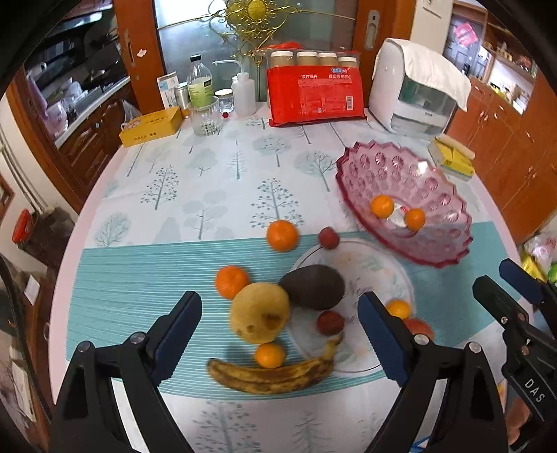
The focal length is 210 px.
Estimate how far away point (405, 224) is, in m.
0.337
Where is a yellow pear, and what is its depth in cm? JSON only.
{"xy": [260, 310], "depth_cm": 21.0}
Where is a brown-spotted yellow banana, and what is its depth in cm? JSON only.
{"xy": [283, 379], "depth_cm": 19.3}
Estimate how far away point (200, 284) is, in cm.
28.4
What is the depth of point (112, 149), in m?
1.172
